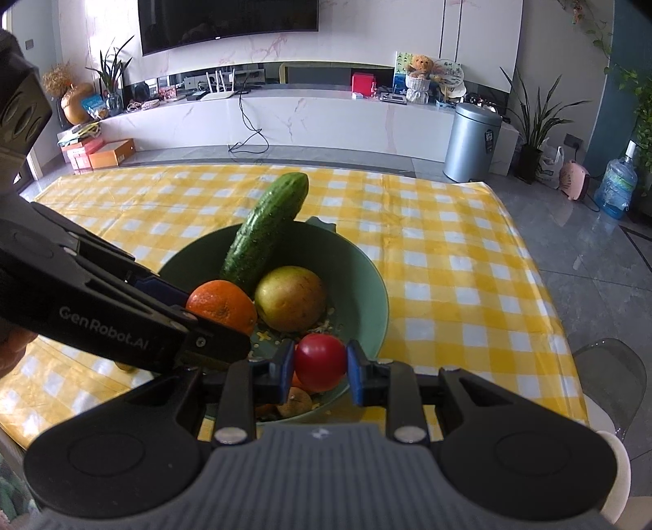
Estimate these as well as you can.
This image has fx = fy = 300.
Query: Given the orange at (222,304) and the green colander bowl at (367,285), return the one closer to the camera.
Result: the orange
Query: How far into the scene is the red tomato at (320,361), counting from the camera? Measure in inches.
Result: 5.4 in
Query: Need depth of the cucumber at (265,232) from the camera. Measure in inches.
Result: 10.1 in
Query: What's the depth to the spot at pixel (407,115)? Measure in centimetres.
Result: 143.8 cm
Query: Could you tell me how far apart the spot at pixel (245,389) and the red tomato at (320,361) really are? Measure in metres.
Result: 0.061 m
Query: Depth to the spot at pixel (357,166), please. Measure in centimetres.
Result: 147.5 cm
